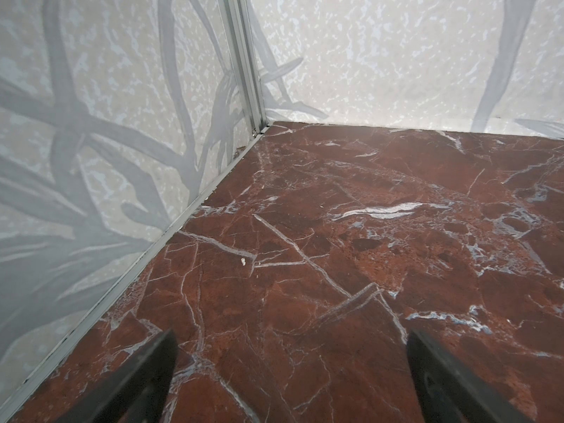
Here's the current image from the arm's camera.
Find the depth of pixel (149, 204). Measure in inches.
13 inches
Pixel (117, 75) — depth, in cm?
27 centimetres
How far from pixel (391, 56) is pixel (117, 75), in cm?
37 centimetres
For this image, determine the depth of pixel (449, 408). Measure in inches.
3 inches
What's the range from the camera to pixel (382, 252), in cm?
22 centimetres
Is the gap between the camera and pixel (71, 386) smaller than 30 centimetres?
Yes
